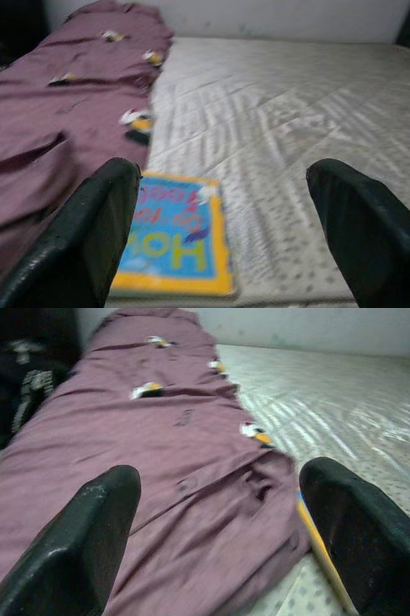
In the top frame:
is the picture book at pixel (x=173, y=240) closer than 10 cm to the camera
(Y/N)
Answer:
N.
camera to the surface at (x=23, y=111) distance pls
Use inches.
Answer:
21.7 in.
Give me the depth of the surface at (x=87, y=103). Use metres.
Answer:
0.587 m.
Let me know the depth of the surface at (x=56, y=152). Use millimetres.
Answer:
299 mm.
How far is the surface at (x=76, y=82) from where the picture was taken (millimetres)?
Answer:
666 mm.
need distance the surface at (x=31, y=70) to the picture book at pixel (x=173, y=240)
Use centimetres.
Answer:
75.4 cm.
